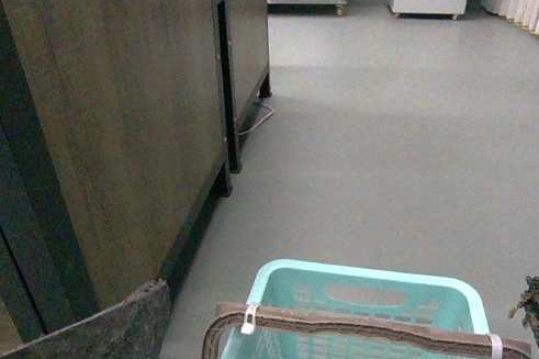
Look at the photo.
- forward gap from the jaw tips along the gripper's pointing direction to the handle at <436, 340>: 16.2cm
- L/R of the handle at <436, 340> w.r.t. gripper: right
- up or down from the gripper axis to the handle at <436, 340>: down
